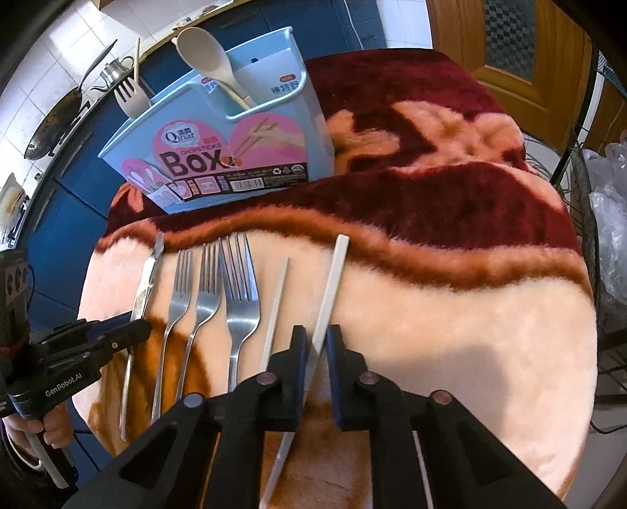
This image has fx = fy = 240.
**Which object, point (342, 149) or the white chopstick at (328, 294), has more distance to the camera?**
point (342, 149)

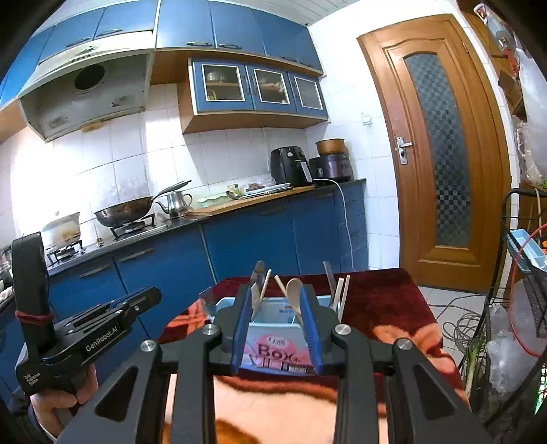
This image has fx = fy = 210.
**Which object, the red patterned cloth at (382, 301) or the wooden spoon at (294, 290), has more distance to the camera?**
the red patterned cloth

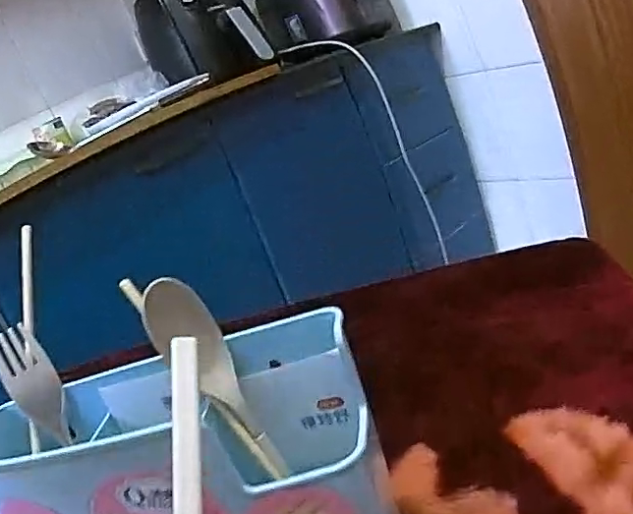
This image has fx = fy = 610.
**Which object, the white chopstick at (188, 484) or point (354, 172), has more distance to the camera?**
point (354, 172)

